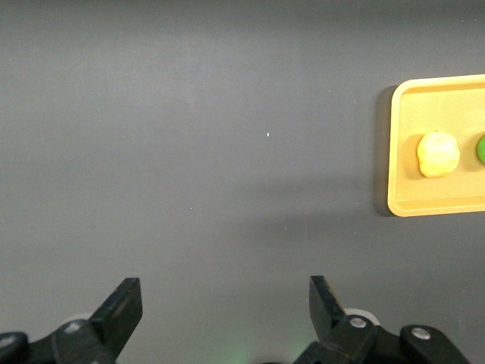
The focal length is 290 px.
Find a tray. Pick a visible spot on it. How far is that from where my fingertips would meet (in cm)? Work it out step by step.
Where the fingertips would meet: pixel (226, 296), depth ≈ 16.4 cm
Tray: pixel (447, 104), depth ≈ 56.3 cm
Forward = object depth − fingertip depth = 56.3 − 16.4 = 39.9 cm
Right of the fingertips ≈ 40.3 cm
Down from the fingertips ≈ -21.9 cm
Distance = √(forward² + right² + down²) = √(39.9² + 40.3² + (-21.9)²) = 60.8 cm
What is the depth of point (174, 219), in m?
0.622
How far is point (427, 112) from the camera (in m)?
0.567
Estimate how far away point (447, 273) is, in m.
0.655
